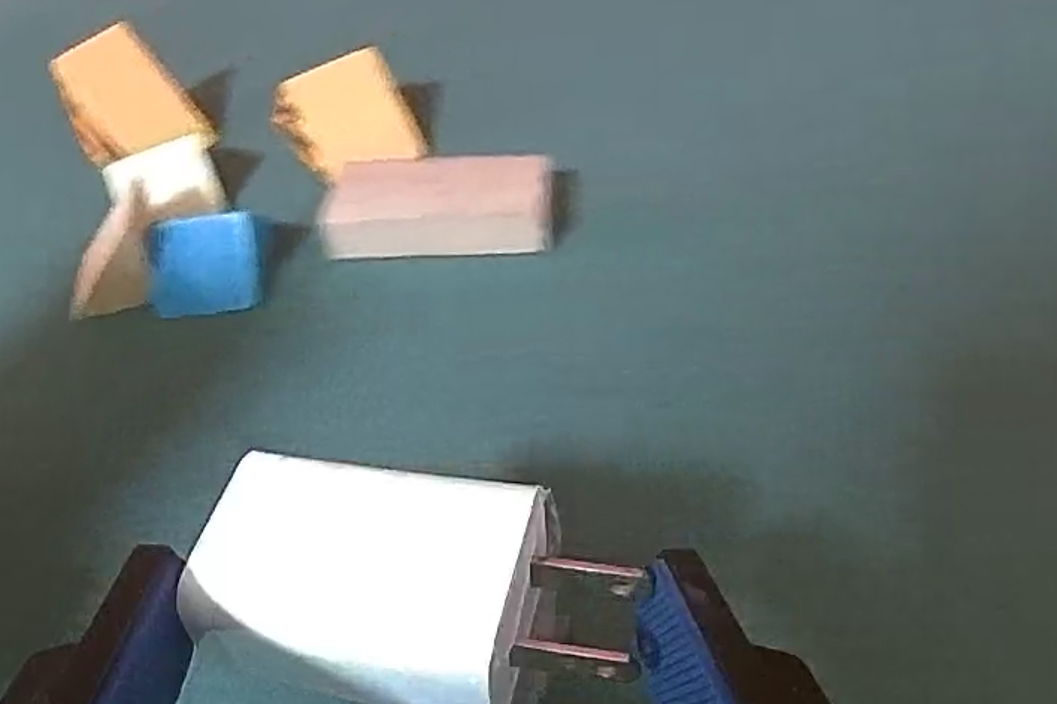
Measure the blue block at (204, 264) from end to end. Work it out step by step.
Actual span ≈ 2.6 cm
Endpoints: (201, 217), (208, 314)
Apparent span = √((208 - 201)² + (314 - 217)²) = 97 px
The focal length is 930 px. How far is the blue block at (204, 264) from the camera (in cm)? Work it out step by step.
Depth = focal length · actual span / apparent span = 930 · 2.6 / 97 = 24.9 cm
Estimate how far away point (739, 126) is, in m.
0.27
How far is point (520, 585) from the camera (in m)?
0.11
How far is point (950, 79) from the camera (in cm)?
27.8
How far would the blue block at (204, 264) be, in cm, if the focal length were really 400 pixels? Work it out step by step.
Depth = focal length · actual span / apparent span = 400 · 2.6 / 97 = 10.7 cm
